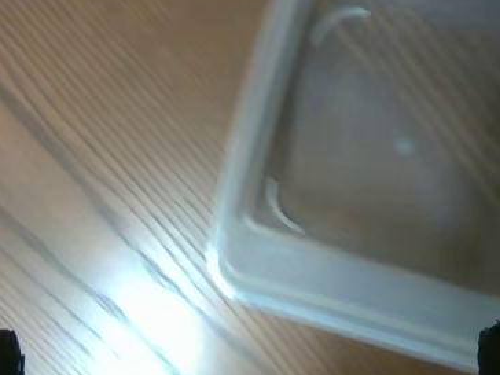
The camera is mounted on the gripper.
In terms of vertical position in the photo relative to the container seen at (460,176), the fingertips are further down.
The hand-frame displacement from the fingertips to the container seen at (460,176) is 13.0 cm right, 4.8 cm down and 19.6 cm forward.
